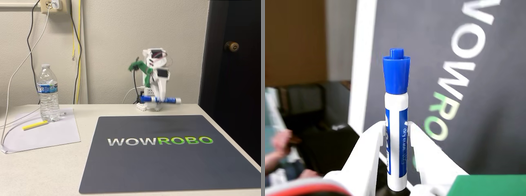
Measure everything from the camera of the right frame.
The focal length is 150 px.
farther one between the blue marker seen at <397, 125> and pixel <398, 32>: Pixel <398, 32>
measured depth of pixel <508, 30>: 6 inches
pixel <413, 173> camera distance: 12 inches
